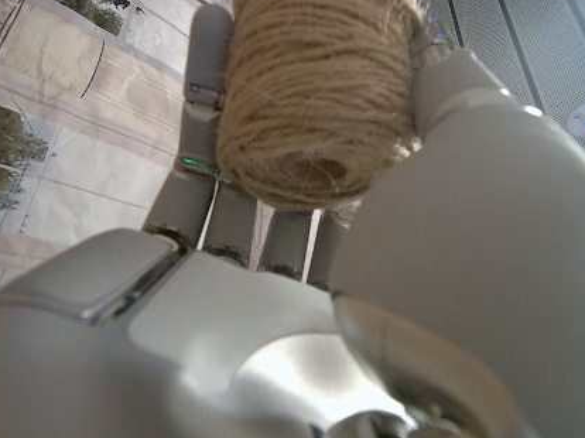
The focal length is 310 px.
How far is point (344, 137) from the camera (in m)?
0.086
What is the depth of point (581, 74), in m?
1.113
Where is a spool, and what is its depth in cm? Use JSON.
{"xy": [324, 61], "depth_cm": 8.7}
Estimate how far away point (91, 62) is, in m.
0.509
